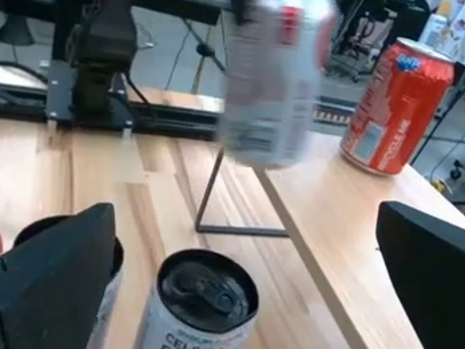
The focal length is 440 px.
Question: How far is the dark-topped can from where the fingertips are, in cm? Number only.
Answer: 12.1

